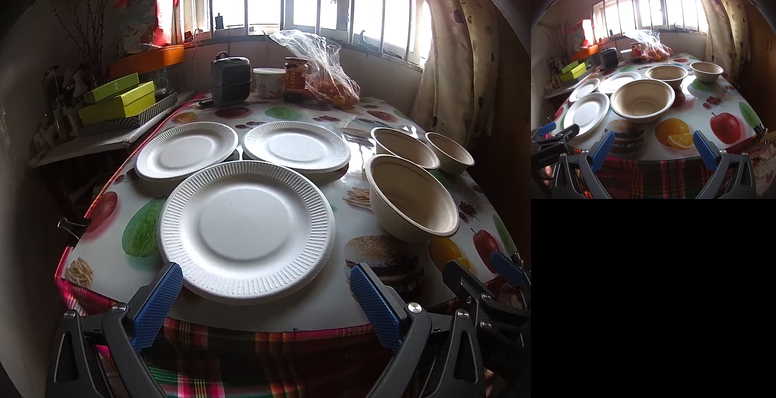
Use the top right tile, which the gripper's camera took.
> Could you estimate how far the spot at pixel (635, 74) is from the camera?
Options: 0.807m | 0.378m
0.378m
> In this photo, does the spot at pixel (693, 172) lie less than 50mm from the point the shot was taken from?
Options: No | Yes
No
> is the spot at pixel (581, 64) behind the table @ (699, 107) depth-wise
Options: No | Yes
Yes
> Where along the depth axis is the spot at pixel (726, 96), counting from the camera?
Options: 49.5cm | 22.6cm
22.6cm
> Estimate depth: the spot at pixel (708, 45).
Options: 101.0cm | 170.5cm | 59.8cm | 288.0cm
59.8cm
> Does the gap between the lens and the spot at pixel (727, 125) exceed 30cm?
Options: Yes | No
No
